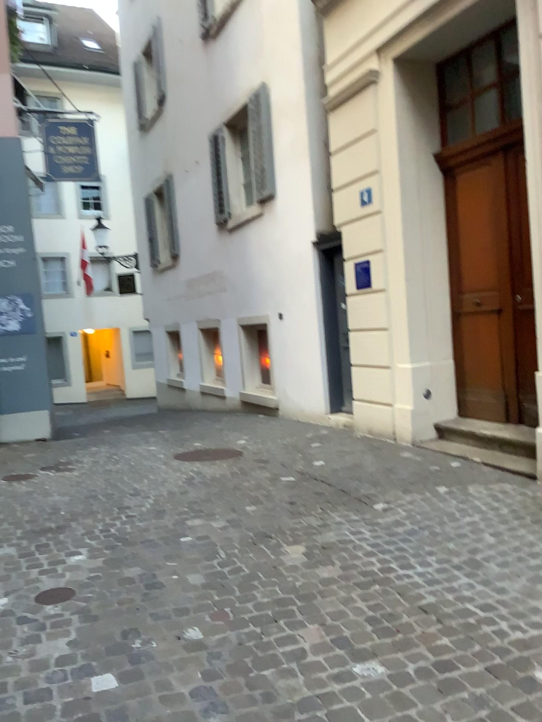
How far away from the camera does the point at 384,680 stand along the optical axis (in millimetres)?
2135

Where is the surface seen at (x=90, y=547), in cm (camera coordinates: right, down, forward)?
(-101, 110, 339)

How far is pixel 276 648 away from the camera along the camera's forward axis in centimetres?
234

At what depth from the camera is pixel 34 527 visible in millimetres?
3729

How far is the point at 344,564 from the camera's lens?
3129 mm

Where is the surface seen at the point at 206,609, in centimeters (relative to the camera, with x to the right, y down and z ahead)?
(-28, 113, 266)

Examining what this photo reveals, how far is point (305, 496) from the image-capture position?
14.2 feet

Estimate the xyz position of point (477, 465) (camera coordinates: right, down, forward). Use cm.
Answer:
(166, 90, 481)

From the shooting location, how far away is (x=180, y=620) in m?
2.56

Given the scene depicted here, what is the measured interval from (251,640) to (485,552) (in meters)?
1.49

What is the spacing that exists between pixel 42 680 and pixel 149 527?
61.4 inches

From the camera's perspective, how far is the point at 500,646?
2.34 m

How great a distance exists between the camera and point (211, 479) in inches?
192

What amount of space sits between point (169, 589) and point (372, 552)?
1.12 metres

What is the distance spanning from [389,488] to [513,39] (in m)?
3.33

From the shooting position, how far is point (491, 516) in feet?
12.3
